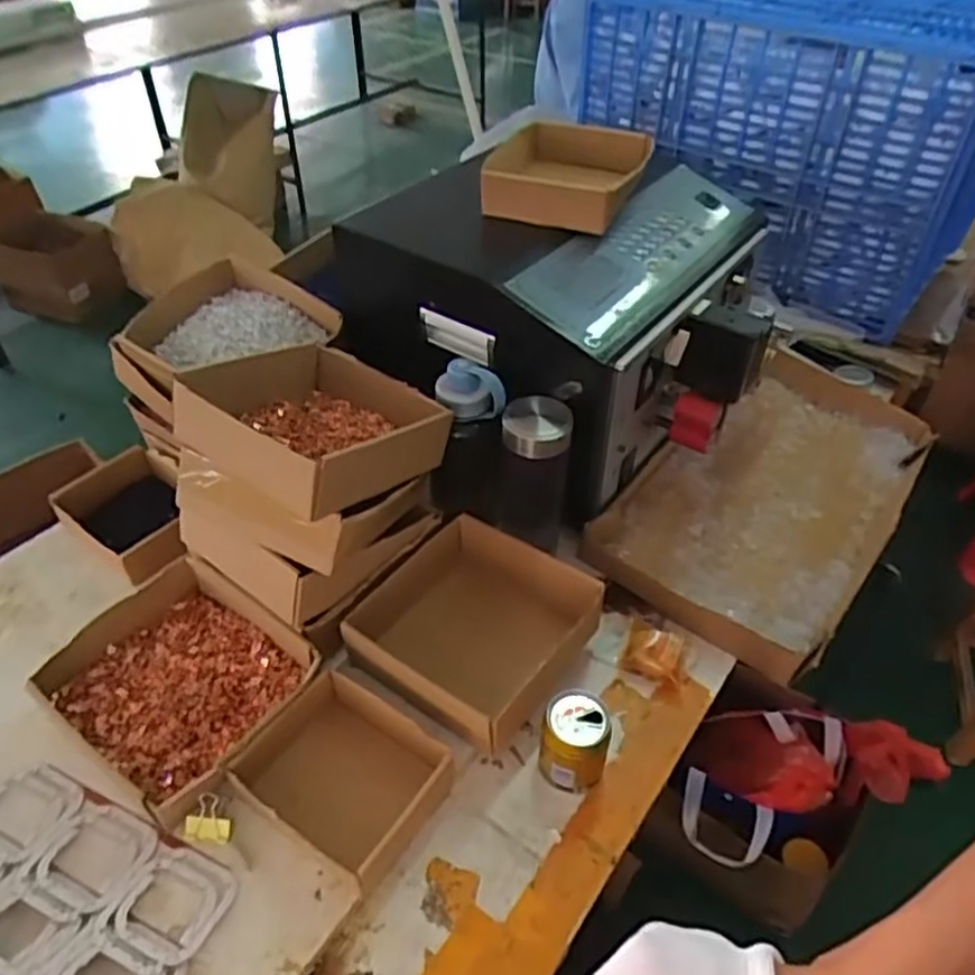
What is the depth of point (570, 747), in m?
0.705
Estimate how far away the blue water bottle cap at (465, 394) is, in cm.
82.8
